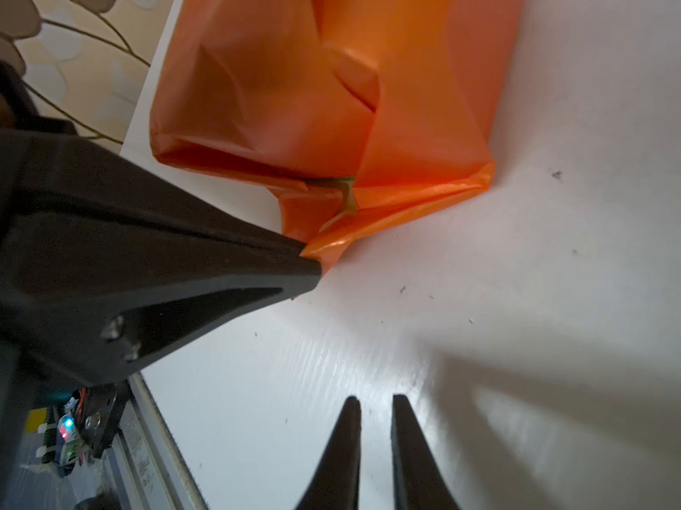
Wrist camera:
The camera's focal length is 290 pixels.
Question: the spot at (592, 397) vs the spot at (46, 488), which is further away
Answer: spot at (46, 488)

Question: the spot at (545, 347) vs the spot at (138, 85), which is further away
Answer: spot at (138, 85)

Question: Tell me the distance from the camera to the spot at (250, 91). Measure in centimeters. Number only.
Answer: 8.9

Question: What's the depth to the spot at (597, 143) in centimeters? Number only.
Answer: 8.4

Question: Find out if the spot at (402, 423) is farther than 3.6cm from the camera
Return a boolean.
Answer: True

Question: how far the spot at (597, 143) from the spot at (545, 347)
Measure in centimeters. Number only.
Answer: 6.6

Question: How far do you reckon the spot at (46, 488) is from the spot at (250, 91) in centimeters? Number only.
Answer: 48.4

